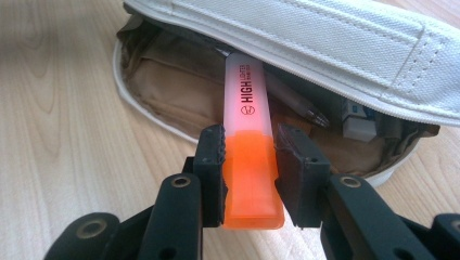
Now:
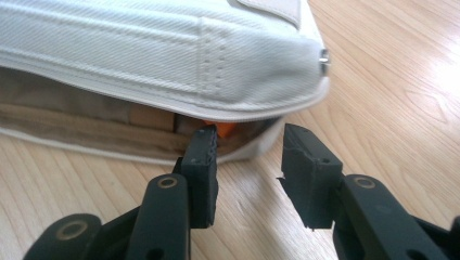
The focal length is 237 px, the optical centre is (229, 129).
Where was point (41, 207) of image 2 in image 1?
hidden
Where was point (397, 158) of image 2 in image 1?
out of view
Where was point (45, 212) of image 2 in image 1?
hidden
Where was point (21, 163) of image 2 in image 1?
[171, 153]
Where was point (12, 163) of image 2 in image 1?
[165, 152]
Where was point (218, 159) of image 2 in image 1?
hidden
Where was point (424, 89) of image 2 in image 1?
out of view
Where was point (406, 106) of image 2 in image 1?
out of view
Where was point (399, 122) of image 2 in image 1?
out of view
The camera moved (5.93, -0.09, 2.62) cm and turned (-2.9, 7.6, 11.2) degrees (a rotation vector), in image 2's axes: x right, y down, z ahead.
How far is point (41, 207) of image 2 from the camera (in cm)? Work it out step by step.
In image 1: hidden, so can't triangulate
Depth by eye ≈ 12.2 cm
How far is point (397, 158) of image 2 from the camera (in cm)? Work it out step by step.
In image 1: out of view, so can't triangulate
Depth by eye ≈ 13.8 cm
